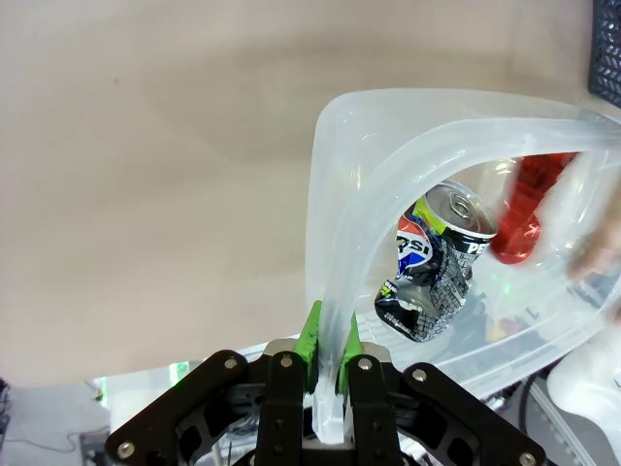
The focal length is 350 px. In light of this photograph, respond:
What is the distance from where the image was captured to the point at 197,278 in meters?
0.347

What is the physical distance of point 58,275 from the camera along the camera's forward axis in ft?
0.955

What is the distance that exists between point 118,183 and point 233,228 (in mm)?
116

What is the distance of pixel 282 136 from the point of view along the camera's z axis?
294 millimetres

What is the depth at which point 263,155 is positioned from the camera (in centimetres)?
29.8

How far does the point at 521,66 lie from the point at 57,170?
48.7cm

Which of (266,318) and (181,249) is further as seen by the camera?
(266,318)

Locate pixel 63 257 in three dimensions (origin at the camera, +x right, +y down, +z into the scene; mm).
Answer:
(-240, 19, 283)

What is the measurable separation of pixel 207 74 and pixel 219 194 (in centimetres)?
10.7

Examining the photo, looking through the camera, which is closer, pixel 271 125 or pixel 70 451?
pixel 271 125

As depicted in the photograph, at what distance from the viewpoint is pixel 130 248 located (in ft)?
0.999

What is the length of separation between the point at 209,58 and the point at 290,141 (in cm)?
10.1

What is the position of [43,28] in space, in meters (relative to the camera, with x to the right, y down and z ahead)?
(-0.203, -0.159, 0.175)

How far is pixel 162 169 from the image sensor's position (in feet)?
0.903

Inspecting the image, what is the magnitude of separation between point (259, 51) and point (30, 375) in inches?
19.30

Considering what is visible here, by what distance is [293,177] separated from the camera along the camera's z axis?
319 mm

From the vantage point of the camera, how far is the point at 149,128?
25.3 cm

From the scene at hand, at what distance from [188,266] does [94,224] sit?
0.103 meters

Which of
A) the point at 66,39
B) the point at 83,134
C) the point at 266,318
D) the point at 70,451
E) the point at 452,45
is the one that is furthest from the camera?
the point at 70,451

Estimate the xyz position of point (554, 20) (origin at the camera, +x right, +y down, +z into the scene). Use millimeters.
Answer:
(301, -267, 296)

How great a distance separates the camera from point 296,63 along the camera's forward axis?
262 mm

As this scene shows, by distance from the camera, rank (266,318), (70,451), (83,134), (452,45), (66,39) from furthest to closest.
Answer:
1. (70,451)
2. (266,318)
3. (452,45)
4. (83,134)
5. (66,39)

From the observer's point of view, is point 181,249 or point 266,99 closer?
point 266,99
